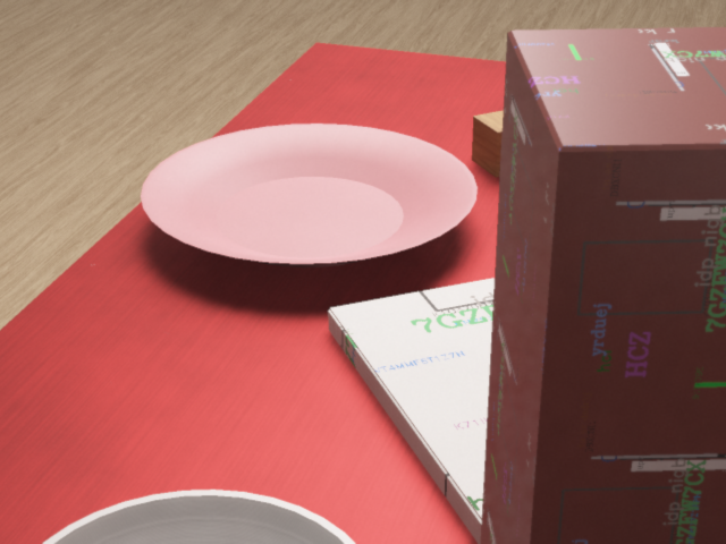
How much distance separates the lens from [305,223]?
2.310ft

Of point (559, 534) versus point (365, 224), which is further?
point (365, 224)

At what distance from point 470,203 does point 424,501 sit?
221 mm

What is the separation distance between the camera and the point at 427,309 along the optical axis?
61.0cm

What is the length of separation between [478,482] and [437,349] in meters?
0.094

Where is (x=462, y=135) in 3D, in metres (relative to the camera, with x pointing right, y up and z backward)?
(0.060, 0.083, -0.822)

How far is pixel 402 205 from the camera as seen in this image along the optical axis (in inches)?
28.46

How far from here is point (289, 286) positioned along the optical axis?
65.3cm

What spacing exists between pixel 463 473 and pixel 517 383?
0.219m

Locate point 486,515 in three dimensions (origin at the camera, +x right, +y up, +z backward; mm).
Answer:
(32, -62, -348)

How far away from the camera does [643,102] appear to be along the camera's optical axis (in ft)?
0.837

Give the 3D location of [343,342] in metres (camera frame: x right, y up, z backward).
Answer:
(-0.009, -0.031, -0.598)

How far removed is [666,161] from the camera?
9.37 inches

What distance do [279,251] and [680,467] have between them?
0.423m

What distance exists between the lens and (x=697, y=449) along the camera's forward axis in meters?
0.268

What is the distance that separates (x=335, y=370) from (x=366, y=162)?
0.666 feet

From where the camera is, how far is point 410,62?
938 mm

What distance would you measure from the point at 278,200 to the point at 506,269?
43.6cm

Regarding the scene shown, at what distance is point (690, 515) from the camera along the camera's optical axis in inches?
10.84
